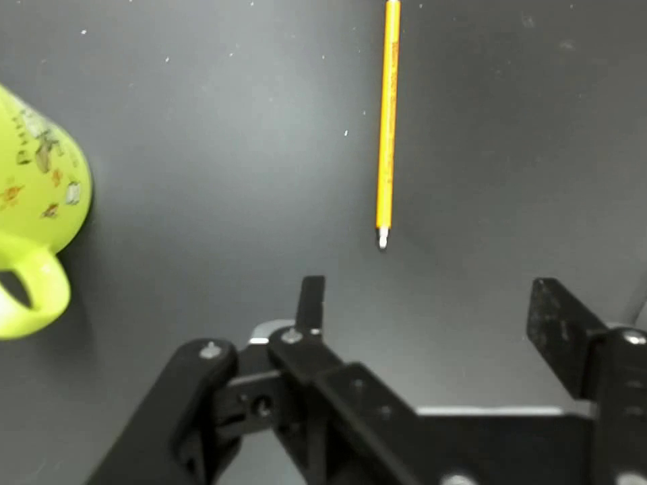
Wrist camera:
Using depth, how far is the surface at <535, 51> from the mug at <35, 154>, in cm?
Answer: approximately 26.9 cm
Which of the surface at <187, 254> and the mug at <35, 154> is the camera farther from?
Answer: the surface at <187, 254>
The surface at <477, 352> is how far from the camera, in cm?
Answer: approximately 27.8 cm
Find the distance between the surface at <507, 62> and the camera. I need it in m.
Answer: approximately 0.289 m
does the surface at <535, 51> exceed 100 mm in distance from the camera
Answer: yes
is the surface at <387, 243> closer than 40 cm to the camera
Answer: yes
